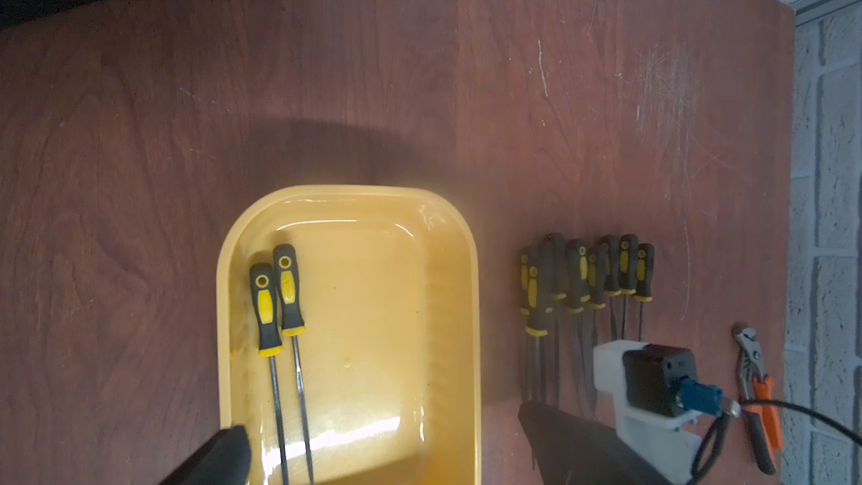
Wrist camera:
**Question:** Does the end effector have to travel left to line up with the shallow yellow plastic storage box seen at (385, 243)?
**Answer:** Yes

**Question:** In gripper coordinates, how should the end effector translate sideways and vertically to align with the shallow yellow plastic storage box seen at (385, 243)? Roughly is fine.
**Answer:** Left 2 cm and down 5 cm

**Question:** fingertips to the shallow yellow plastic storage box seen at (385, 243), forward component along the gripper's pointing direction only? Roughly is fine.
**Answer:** 20 cm

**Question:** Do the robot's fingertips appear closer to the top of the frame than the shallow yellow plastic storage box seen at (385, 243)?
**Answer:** No

